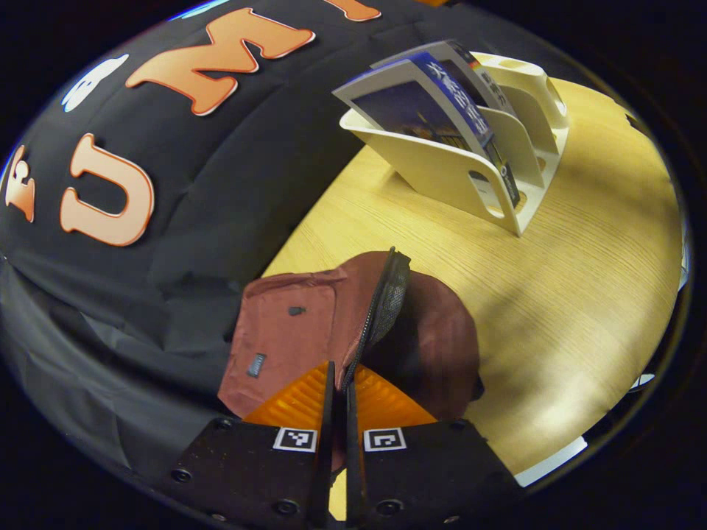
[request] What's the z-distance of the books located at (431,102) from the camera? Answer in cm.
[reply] 16.0 cm
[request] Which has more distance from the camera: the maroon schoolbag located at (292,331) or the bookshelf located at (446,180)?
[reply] The maroon schoolbag
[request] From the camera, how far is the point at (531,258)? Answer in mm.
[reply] 228 mm
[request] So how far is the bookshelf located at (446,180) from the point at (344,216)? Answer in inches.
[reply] 12.4 in
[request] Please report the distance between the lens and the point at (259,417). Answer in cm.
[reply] 7.3 cm
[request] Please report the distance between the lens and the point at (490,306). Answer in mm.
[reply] 245 mm
